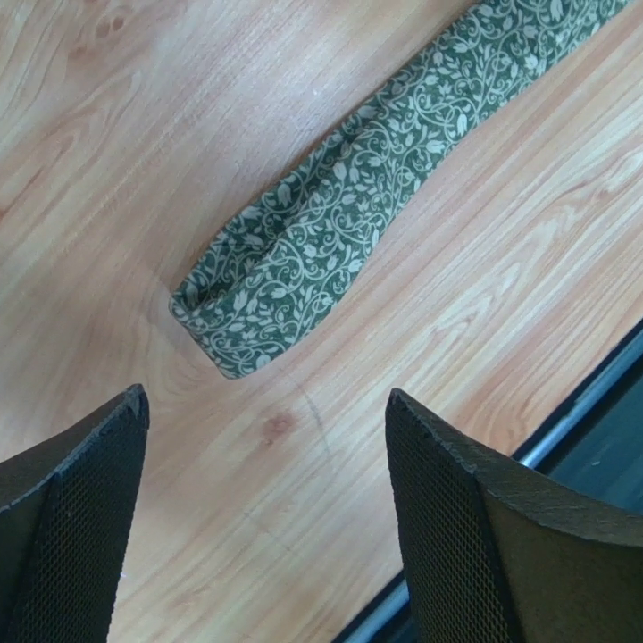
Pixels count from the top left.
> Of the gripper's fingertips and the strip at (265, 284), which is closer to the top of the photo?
the strip at (265, 284)
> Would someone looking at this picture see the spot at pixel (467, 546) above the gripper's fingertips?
no
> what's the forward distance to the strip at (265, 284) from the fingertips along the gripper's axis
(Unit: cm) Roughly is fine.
roughly 5 centimeters
